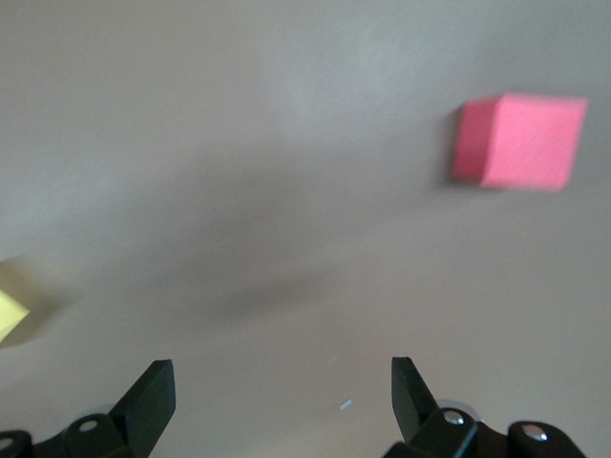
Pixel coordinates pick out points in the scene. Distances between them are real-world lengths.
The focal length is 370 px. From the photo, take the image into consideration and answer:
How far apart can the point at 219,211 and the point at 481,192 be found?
23.3 centimetres

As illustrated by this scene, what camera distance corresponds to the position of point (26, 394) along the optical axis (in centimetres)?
37.2

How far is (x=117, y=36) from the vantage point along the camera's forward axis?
28.6cm

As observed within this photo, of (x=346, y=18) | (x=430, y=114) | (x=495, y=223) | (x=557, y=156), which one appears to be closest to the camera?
(x=557, y=156)

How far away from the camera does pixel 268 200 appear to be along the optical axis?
0.324 meters

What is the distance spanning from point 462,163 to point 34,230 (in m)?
0.376

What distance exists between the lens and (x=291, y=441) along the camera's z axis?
0.393 meters

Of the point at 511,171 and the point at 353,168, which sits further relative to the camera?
the point at 353,168

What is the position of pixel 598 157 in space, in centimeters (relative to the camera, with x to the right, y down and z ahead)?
(25.3, -6.3, 31.9)

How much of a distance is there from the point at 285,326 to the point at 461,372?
18.6 centimetres

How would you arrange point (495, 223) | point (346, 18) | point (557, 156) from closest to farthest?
1. point (557, 156)
2. point (346, 18)
3. point (495, 223)

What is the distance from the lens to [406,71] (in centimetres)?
29.8

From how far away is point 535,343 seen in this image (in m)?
0.367

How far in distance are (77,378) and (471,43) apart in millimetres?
475

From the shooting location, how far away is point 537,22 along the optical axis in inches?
11.41

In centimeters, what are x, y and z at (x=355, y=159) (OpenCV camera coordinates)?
(4.1, -6.0, 31.6)

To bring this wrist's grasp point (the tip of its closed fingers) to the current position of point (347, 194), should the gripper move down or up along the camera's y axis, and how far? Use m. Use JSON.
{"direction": "up", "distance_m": 0.092}

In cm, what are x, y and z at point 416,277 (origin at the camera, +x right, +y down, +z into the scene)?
(10.2, 4.4, 34.6)

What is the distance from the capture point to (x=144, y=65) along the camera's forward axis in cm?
29.2

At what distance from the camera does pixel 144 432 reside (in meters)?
0.121

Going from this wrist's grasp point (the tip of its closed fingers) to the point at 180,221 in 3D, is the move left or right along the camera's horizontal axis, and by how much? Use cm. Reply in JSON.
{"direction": "left", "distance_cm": 10.2}

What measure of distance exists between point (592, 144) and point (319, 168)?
0.237 metres

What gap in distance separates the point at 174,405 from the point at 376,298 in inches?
9.28

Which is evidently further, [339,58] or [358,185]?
[358,185]

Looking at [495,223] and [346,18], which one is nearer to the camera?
[346,18]

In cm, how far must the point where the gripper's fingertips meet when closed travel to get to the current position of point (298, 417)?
26.0

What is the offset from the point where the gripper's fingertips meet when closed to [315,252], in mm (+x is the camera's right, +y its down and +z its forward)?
(18, -40, 174)
